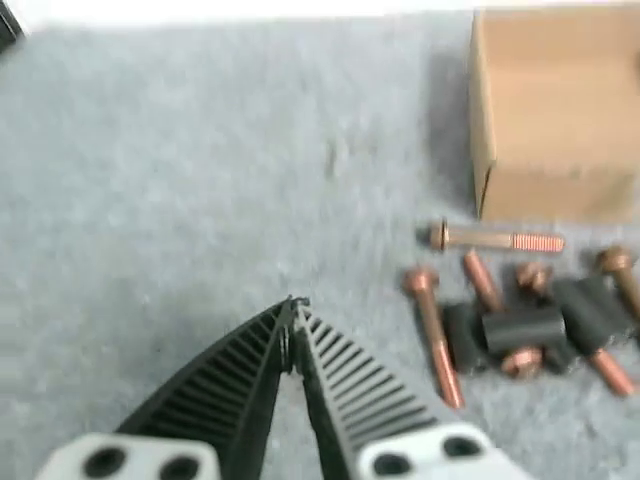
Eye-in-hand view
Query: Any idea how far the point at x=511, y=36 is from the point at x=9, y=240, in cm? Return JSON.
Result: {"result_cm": 40.0}
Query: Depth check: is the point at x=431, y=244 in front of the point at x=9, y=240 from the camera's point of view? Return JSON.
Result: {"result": true}
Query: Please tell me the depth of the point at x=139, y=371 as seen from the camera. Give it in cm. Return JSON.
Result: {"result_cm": 26.0}
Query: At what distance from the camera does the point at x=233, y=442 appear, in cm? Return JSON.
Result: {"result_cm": 8.0}
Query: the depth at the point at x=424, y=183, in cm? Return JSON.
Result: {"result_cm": 30.6}
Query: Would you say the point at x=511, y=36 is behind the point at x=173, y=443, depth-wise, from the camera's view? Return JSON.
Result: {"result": true}
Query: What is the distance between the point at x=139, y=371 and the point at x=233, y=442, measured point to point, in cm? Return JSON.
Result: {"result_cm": 20.5}
